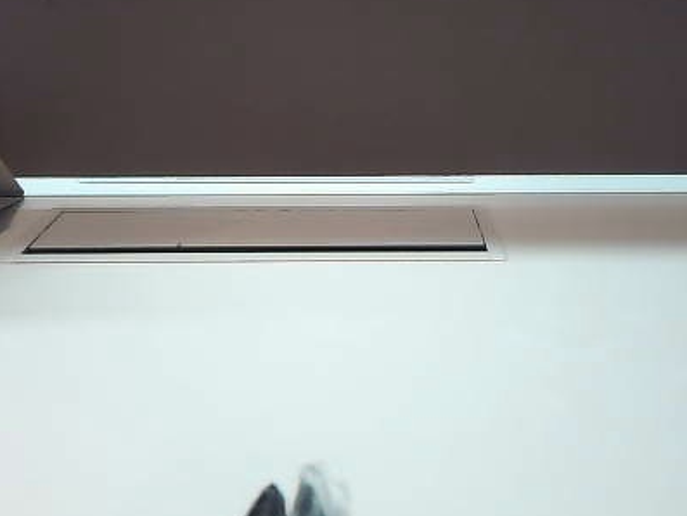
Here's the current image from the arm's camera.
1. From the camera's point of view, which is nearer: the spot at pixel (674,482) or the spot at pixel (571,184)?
spot at pixel (674,482)
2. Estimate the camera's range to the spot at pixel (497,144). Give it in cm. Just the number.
72.6
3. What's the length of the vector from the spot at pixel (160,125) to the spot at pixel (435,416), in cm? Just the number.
42.0
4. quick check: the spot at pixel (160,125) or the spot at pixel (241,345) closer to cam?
spot at pixel (241,345)
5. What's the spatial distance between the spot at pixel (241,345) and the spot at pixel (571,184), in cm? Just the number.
40.2
